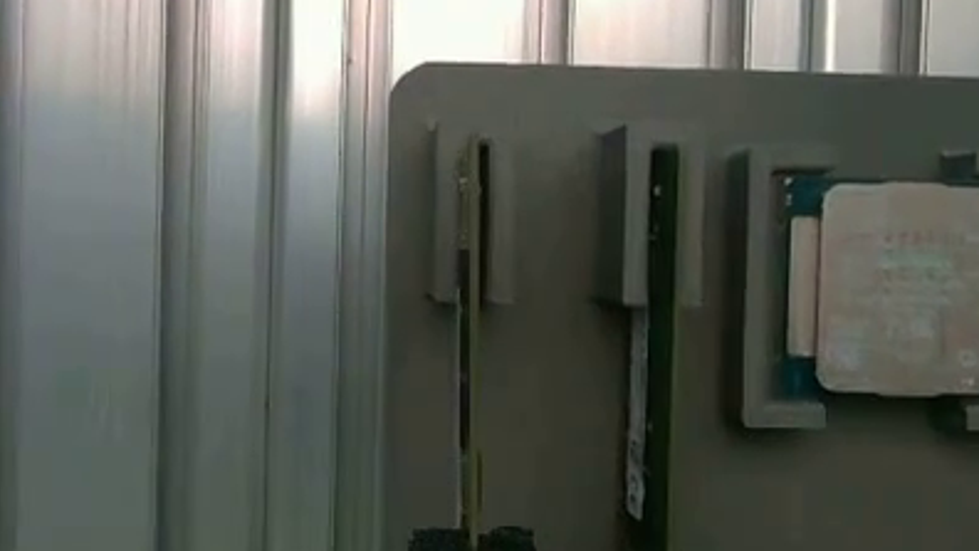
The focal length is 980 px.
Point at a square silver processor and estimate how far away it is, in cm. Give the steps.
Position in the image: (915, 322)
Edge pixels: (917, 184), (917, 396)
Size in the image = 396 - 184 = 212 px
Real size ≈ 4.3 cm
Distance from the camera = focal length · real size / size in the image = 980 · 4.3 / 212 = 19.9 cm
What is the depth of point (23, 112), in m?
0.21
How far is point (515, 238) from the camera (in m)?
0.21
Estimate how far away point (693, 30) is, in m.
0.22
